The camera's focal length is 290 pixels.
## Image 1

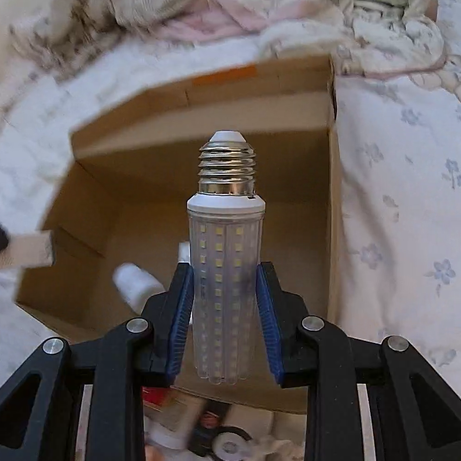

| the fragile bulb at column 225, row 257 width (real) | 30 mm |
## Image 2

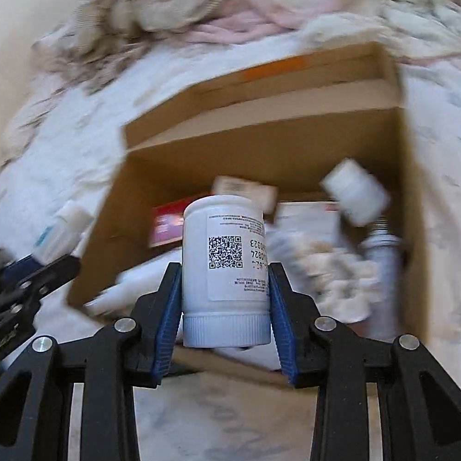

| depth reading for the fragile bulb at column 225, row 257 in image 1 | 115 mm |
